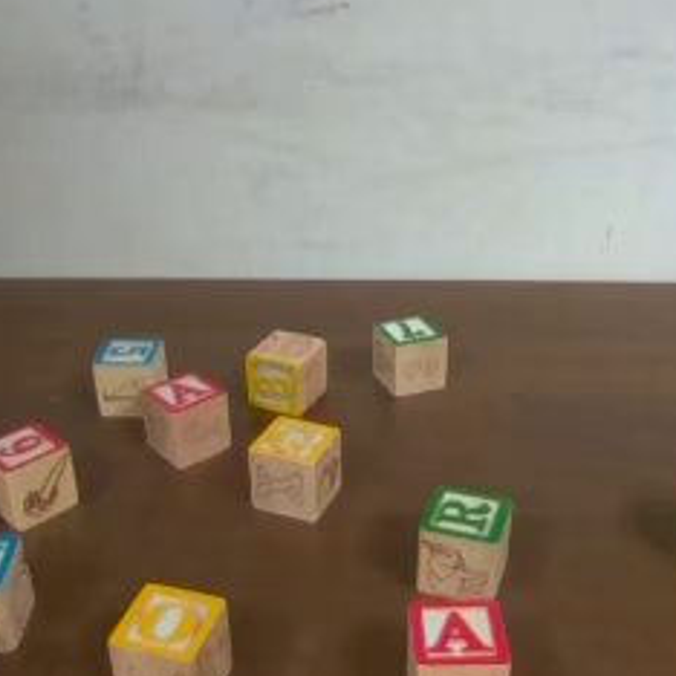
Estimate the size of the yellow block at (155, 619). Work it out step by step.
Actual size ≈ 3.0 cm
Edges: (125, 612), (209, 632)
Size in the image = √((209 − 125)² + (632 − 612)²) = 86 px
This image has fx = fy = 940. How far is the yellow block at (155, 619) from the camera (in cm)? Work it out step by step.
Distance from the camera = focal length × actual size / size in the image = 940 × 3.0 / 86 = 32.8 cm
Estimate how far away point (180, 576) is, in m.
0.37
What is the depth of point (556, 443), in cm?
45.5
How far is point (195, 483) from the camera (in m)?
0.43
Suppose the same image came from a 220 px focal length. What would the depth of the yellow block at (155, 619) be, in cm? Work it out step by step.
Distance from the camera = focal length × actual size / size in the image = 220 × 3.0 / 86 = 7.7 cm
